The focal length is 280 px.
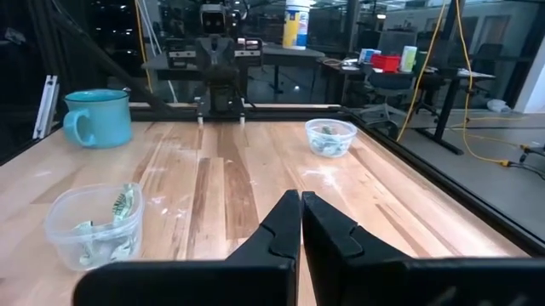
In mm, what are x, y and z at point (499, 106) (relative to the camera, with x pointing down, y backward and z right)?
(-760, -4348, 3539)

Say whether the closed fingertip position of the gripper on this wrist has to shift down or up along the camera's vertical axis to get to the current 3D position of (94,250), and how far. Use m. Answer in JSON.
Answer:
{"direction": "down", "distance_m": 0.076}

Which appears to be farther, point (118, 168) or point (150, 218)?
point (118, 168)

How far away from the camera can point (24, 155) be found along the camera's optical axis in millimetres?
494

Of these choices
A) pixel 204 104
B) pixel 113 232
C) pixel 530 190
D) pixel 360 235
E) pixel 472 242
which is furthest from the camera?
pixel 530 190

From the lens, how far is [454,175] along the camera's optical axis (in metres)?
2.48

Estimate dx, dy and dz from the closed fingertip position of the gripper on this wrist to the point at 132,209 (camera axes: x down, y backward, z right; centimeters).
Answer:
(4.4, -20.0, -17.4)

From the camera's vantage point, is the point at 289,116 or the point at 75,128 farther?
the point at 289,116

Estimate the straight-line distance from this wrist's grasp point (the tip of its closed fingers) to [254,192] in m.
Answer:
0.33

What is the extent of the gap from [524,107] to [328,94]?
11.154 ft

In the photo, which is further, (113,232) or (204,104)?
(204,104)

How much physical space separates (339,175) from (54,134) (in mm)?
602

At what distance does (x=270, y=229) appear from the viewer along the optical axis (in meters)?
0.07

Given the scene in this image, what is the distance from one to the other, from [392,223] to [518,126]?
4.97m

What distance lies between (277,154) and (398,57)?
2.50 meters

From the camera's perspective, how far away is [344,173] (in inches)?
19.95

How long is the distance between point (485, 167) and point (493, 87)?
8.121 ft

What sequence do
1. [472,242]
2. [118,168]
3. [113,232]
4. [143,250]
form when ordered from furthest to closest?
[118,168], [472,242], [143,250], [113,232]

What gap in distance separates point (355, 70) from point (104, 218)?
2.55 metres

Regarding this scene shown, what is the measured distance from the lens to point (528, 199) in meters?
2.17

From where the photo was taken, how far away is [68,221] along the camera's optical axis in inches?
11.42

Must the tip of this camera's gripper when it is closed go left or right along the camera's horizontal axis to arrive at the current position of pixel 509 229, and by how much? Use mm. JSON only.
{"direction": "right", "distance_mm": 303}

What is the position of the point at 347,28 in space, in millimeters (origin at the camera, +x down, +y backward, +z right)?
(-1633, -3557, 904)

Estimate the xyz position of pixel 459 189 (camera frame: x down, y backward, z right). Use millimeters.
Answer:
(57, -447, 297)

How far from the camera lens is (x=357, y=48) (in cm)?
363.5

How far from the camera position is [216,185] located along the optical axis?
44.0 cm

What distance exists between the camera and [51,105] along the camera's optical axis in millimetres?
588
